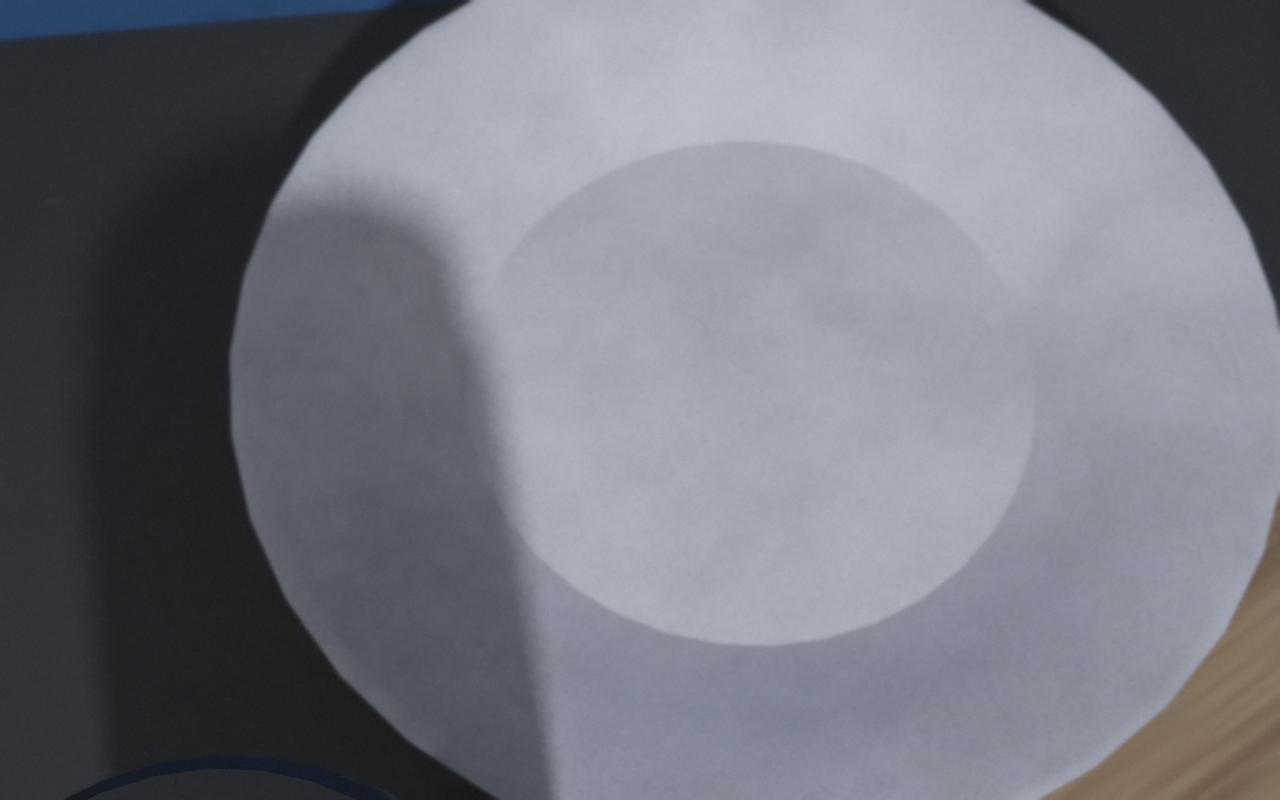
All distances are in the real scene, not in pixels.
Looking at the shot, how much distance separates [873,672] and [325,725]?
104 mm

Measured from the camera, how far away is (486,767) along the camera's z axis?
0.273 m

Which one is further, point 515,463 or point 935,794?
point 515,463

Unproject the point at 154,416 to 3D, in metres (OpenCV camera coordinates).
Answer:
(-0.102, 0.003, 0.332)

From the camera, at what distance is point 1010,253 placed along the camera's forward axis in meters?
0.338

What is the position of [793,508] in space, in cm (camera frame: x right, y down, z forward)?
(3.0, 2.2, 31.4)

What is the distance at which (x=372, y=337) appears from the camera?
32.4 cm

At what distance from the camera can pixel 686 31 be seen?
1.168 ft

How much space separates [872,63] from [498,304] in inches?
3.94

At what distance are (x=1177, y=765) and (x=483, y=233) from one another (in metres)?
0.176

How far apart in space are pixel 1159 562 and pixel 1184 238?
0.072 m

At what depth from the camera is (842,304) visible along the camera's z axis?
335mm

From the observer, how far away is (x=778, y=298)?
336 mm

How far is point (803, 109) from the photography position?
0.354m

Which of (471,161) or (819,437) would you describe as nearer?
(819,437)

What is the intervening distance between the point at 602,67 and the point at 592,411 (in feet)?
0.269

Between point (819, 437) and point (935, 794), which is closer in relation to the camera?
point (935, 794)

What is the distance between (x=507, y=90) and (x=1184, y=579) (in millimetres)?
174

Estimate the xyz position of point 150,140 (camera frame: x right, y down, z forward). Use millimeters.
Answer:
(-113, -60, 364)

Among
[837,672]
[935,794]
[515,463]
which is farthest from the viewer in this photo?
[515,463]

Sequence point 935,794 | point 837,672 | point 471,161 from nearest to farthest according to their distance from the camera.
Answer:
point 935,794 < point 837,672 < point 471,161

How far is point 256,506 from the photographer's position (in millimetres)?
296

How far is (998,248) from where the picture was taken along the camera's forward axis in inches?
13.37
